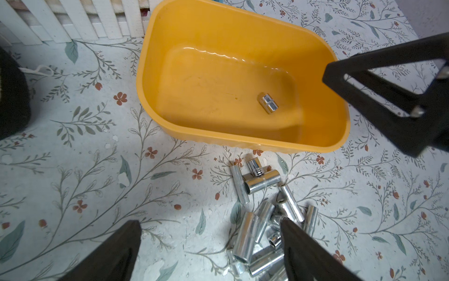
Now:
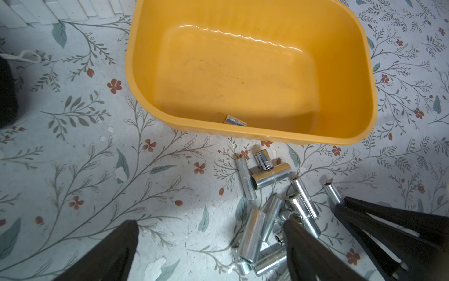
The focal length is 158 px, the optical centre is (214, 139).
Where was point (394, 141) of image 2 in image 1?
[370, 151]
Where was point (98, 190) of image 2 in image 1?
[101, 194]
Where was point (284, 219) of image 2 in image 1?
[276, 223]
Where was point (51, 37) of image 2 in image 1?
[64, 54]
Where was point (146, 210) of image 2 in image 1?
[147, 214]
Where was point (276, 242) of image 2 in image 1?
[268, 244]
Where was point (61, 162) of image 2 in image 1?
[67, 168]
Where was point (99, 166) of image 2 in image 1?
[103, 171]
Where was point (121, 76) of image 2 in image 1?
[127, 90]
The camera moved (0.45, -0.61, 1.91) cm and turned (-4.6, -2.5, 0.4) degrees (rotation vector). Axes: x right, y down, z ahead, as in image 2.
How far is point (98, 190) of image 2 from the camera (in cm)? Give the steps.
In image 1: (101, 194)
Lens distortion: small
Corrected for the turn = (101, 194) rotated by (4.6, 2.5, -0.4) degrees = (114, 179)
Disparity in x = 114 − 98 = 16 px
Pixels from centre = 114 − 214 = -100 px
Depth = (focal length × move right − pixels from centre × move ahead) ÷ disparity = (158 × 0.45 − (-100) × 1.91) ÷ 16 = (71.1 − (-191)) ÷ 16 = 262.1 ÷ 16 = 16.4 cm
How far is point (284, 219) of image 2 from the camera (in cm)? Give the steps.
In image 1: (276, 223)
Lens distortion: small, but non-square pixels can throw off triangulation
Depth ≈ 18.3 cm
